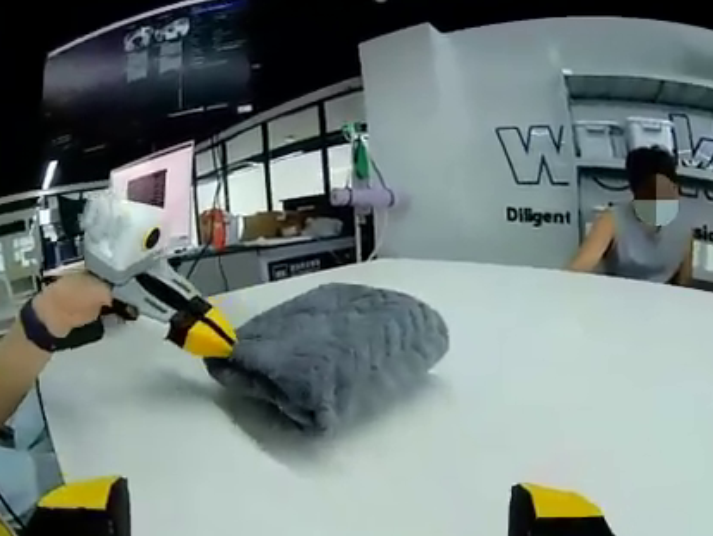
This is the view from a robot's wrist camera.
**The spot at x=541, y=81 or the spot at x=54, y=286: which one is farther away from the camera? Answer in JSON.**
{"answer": "spot at x=541, y=81"}

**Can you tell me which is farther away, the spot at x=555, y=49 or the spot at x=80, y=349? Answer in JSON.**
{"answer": "spot at x=555, y=49"}

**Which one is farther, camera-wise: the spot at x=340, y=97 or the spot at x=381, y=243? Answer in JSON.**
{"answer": "spot at x=340, y=97"}

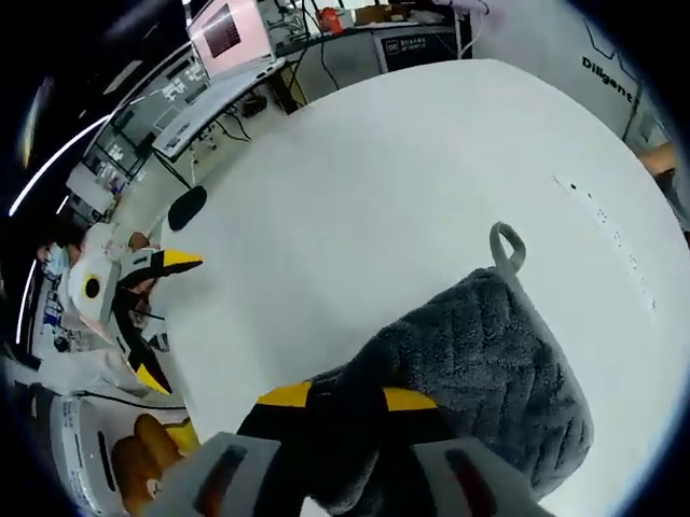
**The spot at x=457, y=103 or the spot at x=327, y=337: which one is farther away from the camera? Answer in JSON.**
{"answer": "spot at x=457, y=103"}

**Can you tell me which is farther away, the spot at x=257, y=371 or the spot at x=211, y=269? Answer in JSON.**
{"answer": "spot at x=211, y=269"}

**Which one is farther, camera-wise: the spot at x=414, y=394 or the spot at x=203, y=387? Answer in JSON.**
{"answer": "spot at x=203, y=387"}

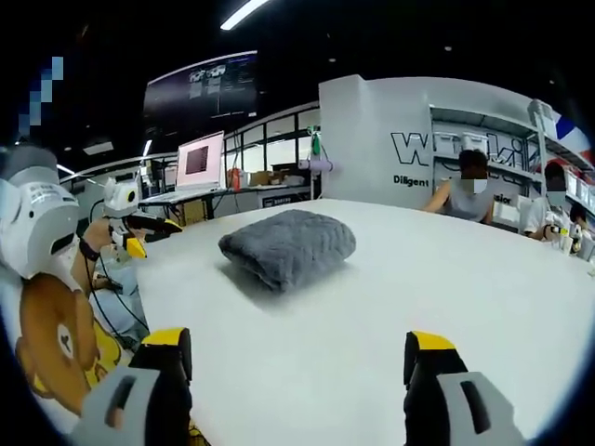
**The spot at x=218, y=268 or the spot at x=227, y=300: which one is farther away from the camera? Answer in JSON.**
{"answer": "spot at x=218, y=268"}

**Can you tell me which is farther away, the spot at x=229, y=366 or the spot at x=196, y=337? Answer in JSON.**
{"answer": "spot at x=196, y=337"}

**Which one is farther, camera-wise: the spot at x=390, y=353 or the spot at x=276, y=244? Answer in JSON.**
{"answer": "spot at x=276, y=244"}

